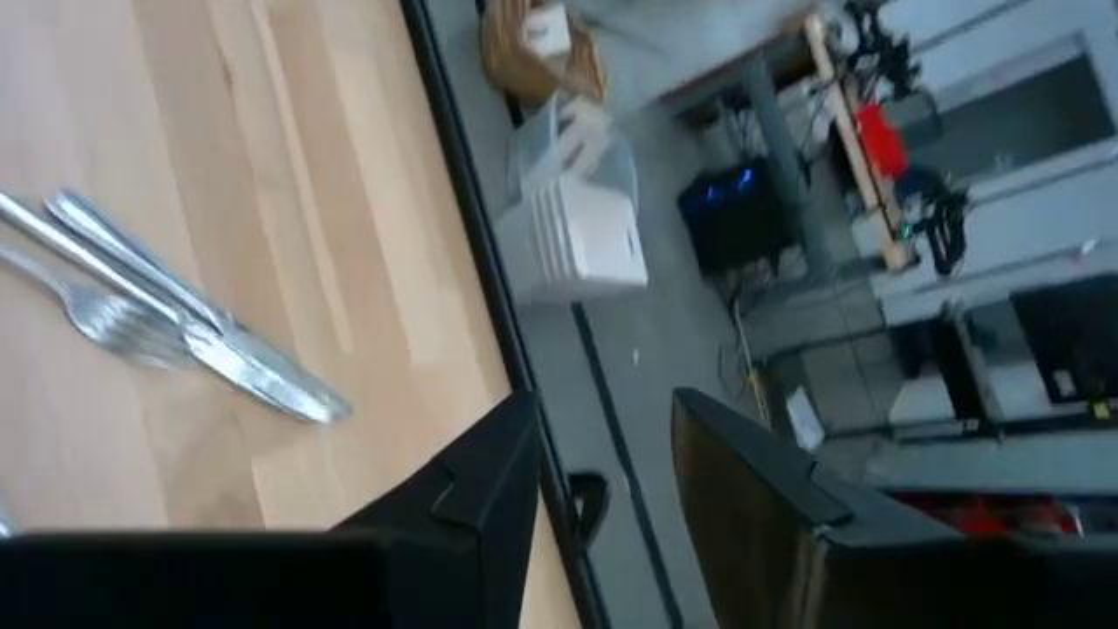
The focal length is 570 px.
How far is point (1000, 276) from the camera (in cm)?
298.4
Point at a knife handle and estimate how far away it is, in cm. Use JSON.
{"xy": [72, 208], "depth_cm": 32.0}
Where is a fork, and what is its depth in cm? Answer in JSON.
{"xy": [117, 324], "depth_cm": 32.3}
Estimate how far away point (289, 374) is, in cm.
38.6
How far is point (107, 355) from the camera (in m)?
0.316
